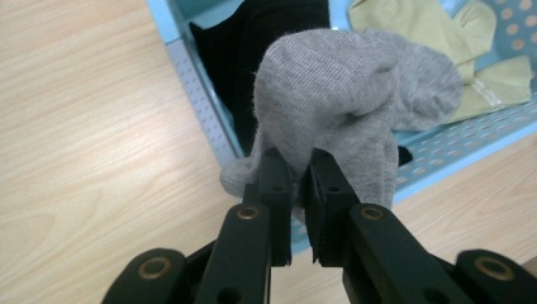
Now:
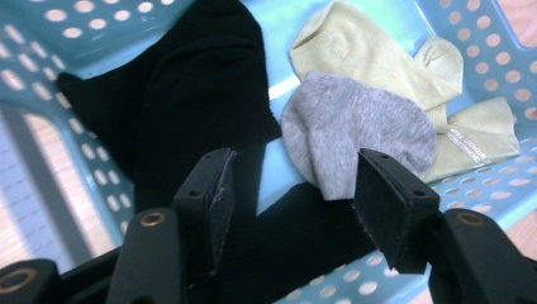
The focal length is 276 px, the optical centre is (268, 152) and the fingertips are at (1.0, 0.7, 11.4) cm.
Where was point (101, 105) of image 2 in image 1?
[216, 48]
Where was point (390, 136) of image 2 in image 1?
[425, 84]
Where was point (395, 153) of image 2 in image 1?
[427, 98]
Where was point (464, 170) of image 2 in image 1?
[481, 113]
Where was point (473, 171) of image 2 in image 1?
[488, 114]
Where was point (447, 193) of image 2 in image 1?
[465, 129]
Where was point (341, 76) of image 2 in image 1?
[391, 33]
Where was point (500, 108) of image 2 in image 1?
[522, 65]
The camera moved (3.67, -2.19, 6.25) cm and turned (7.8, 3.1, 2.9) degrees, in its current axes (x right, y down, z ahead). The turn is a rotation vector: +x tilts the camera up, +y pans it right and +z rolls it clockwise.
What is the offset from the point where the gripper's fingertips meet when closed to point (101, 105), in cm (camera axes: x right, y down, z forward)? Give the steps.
Match in image 1: (216, 48)
Lens distortion: small
With the camera's turn undone = (216, 48) rotated by (-7.8, -3.1, -2.9) degrees = (199, 91)
Parallax in x = 199 − 101 = 98 px
Pixels from centre = 199 − 268 = -69 px
Depth = (focal length × move right − pixels from centre × move ahead) ÷ parallax = (276 × 3.67 − (-69) × 6.25) ÷ 98 = (1012.92 − (-431.25)) ÷ 98 = 1444.17 ÷ 98 = 14.7 cm
Right of the camera = (x − centre x) × depth ÷ focal length = (101 − 268) × 14.7 ÷ 276 = -8.9 cm
Down from the camera = (y − centre y) × depth ÷ focal length = (105 − 152) × 14.7 ÷ 276 = -2.5 cm
Offset = (right, down, depth) − fingertips = (-8.9, -2.5, 14.7) − (1.0, 0.7, 11.4) = (-9.9, -3.2, 3.3) cm
Between the fingers? no
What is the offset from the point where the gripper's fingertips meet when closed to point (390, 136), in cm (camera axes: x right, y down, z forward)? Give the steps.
Match in image 1: (425, 84)
Lens distortion: small
With the camera's turn undone = (425, 84) rotated by (-7.8, -3.1, -2.9) degrees = (400, 117)
Parallax in y = 117 − 136 = -19 px
Pixels from centre = 117 − 152 = -35 px
Depth = (focal length × move down − pixels from centre × move ahead) ÷ parallax = (276 × (-2.19) − (-35) × 6.25) ÷ (-19) = (-604.44 − (-218.75)) ÷ (-19) = -385.69 ÷ (-19) = 20.3 cm
Right of the camera = (x − centre x) × depth ÷ focal length = (390 − 268) × 20.3 ÷ 276 = 9.0 cm
Down from the camera = (y − centre y) × depth ÷ focal length = (136 − 152) × 20.3 ÷ 276 = -1.2 cm
Offset = (right, down, depth) − fingertips = (9.0, -1.2, 20.3) − (1.0, 0.7, 11.4) = (8.0, -1.9, 8.9) cm
Between the fingers? no
